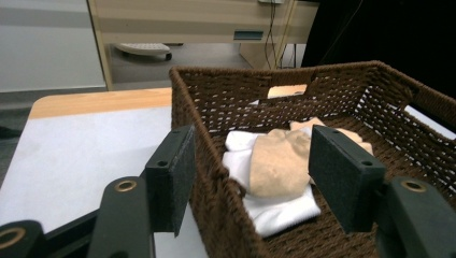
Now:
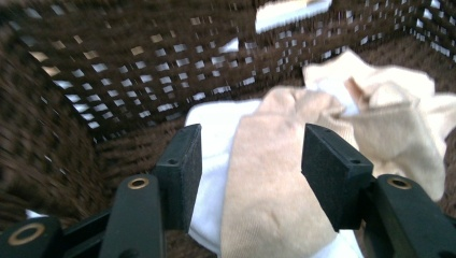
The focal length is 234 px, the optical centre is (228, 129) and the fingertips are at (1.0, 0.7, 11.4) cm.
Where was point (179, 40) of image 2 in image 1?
[233, 95]
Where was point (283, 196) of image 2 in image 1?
[278, 165]
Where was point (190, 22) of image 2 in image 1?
[240, 88]
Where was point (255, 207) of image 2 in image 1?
[265, 165]
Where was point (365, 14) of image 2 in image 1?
[323, 99]
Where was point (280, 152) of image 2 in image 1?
[277, 150]
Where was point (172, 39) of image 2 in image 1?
[231, 93]
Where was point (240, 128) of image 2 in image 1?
[257, 139]
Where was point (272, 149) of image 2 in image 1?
[274, 148]
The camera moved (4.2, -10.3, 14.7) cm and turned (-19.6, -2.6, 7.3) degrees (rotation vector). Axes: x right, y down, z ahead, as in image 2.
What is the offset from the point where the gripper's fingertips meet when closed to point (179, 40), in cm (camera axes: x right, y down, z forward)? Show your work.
Same point in image 1: (233, 95)
Lens distortion: small
With the camera's turn undone = (233, 95) rotated by (19.6, 2.6, -7.3) degrees = (235, 4)
Shift in x = 235 − 179 = 56 px
Pixels from centre = 235 − 228 = 7 px
Depth = (focal length × move right − pixels from centre × move ahead) ÷ shift = (234 × 4.2 − 7 × 14.7) ÷ 56 = (982.8 − 102.9) ÷ 56 = 879.9 ÷ 56 = 15.7 cm
Right of the camera = (x − centre x) × depth ÷ focal length = (179 − 228) × 15.7 ÷ 234 = -3.3 cm
Down from the camera = (y − centre y) × depth ÷ focal length = (40 − 129) × 15.7 ÷ 234 = -6.0 cm
From the fingertips = (right, down, depth) − fingertips = (-3.3, -6.0, 15.7) − (1.0, 0.7, 11.4) = (-4.3, -6.7, 4.3) cm
Would closing now pinch that exact spot? no
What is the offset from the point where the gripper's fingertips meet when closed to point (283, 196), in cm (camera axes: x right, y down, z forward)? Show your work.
Same point in image 1: (278, 165)
Lens distortion: small
With the camera's turn undone = (278, 165) rotated by (19.6, 2.6, -7.3) degrees = (289, 77)
Shift in y = 77 − 196 = -119 px
Pixels from centre = 77 − 129 = -52 px
Depth = (focal length × move down − pixels from centre × move ahead) ÷ shift = (234 × (-10.3) − (-52) × 14.7) ÷ (-119) = (-2410.2 − (-764.4)) ÷ (-119) = -1645.8 ÷ (-119) = 13.8 cm
Right of the camera = (x − centre x) × depth ÷ focal length = (283 − 228) × 13.8 ÷ 234 = 3.2 cm
Down from the camera = (y − centre y) × depth ÷ focal length = (196 − 129) × 13.8 ÷ 234 = 4.0 cm
From the fingertips = (right, down, depth) − fingertips = (3.2, 4.0, 13.8) − (1.0, 0.7, 11.4) = (2.2, 3.3, 2.4) cm
Would closing now pinch that exact spot? no
